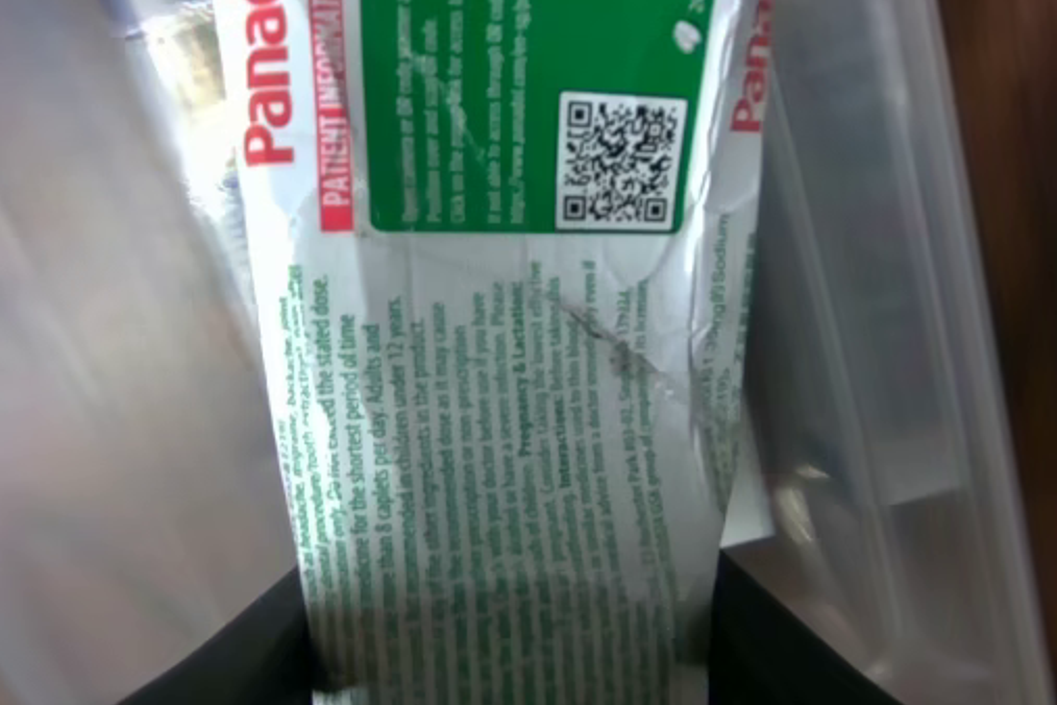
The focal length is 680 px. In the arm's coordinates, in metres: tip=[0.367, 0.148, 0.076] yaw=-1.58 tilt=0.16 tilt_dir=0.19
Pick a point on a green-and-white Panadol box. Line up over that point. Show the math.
Green-and-white Panadol box: pixel (507, 491)
Going straight down, the gripper lands at: (517, 591)
Error right in the picture: about -0.001 m
Error up in the picture: about 0.026 m
Picture right, in the arm's axes = (cos(yaw), sin(yaw)) = (cos(-1.58), sin(-1.58)) = (-0.009, -1.000)
Picture up, in the arm's axes = (-sin(yaw), cos(yaw)) = (1.000, -0.009)
Move = error right * picture right + error up * picture up = -0.001 * (-0.009, -1.000) + 0.026 * (1.000, -0.009) = (0.026, 0.001) m
Goal = tip + move = (0.367, 0.148) + (0.026, 0.001) = (0.393, 0.149) m
Length of the move = sqrt(0.026^2 + 0.001^2) = 0.026 m
Lined up before the move (within 0.02 m)? 0.026 >= 0.02, so no
